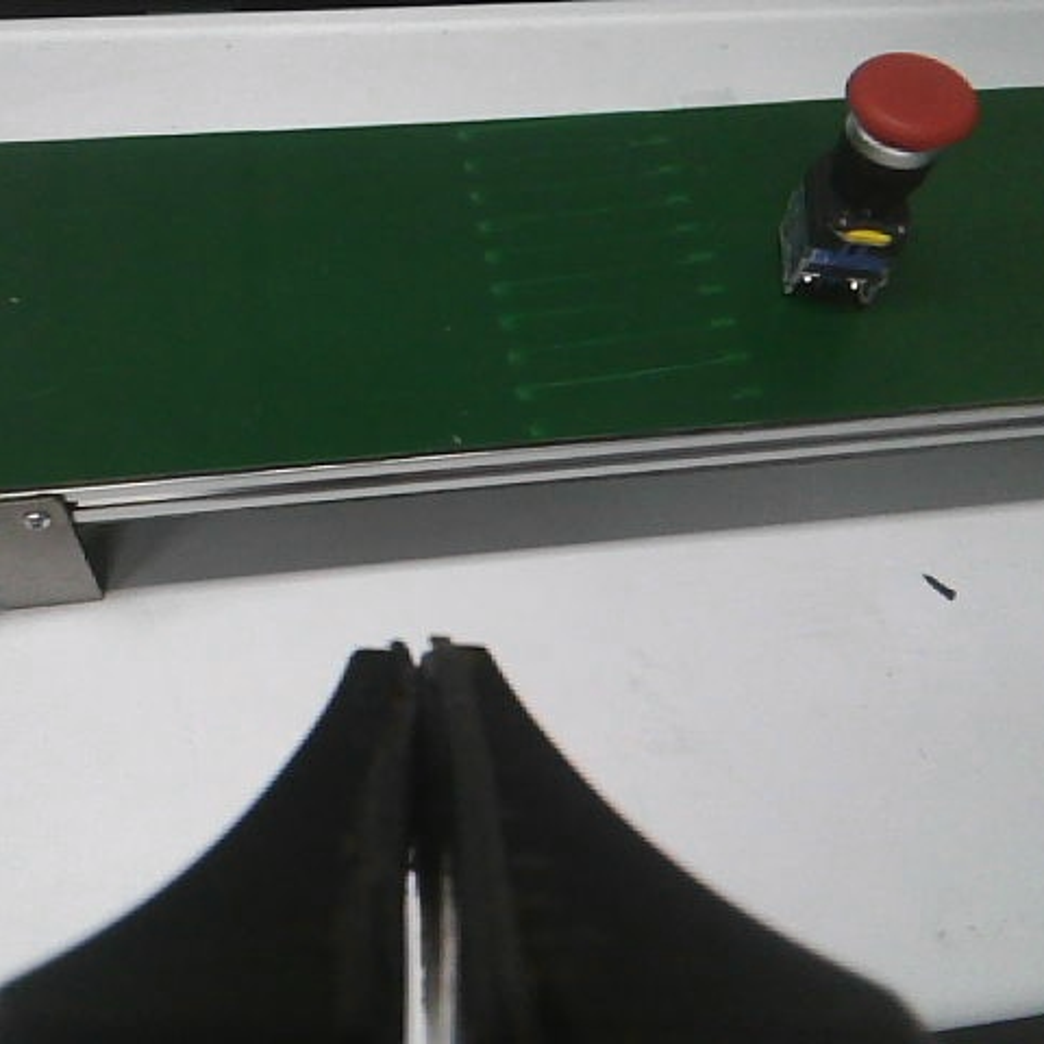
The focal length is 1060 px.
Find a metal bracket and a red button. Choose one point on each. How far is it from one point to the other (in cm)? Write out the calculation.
Metal bracket: pixel (20, 542), depth ≈ 33.1 cm
Red button: pixel (910, 98), depth ≈ 30.7 cm
Offset across the image ≈ 29.3 cm
Depth offset = 33.1 - 30.7 = 2.4 cm
Total distance = sqrt(offset across the image^2 + depth offset^2) = sqrt(29.3^2 + 2.4^2) = 29.4 cm
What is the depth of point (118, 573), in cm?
37.8
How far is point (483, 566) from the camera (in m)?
0.386
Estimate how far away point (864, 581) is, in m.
0.389
